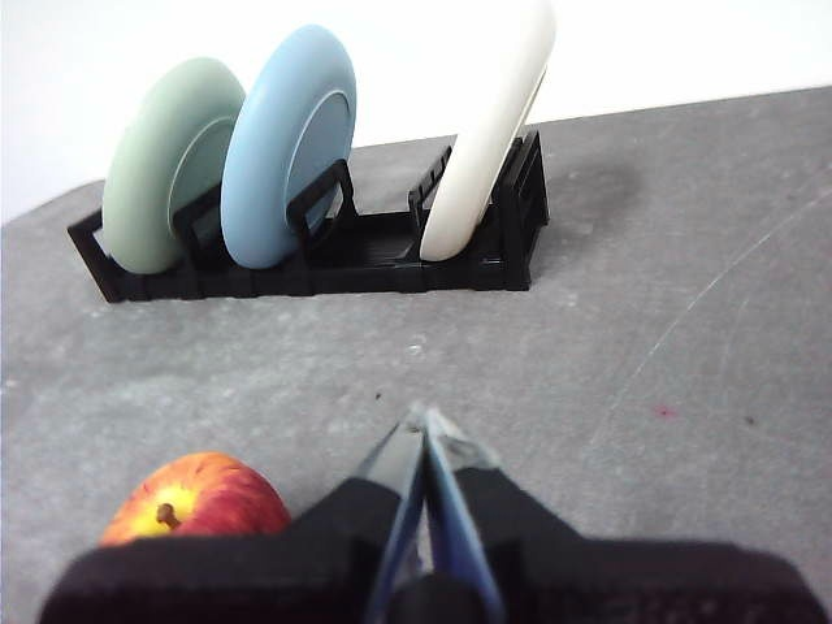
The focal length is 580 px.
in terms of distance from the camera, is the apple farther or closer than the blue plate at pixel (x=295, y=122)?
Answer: Closer
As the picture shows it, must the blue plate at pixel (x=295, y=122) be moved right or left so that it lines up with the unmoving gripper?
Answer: Right
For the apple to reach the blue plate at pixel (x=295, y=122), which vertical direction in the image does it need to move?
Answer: Up
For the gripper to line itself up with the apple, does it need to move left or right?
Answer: Left
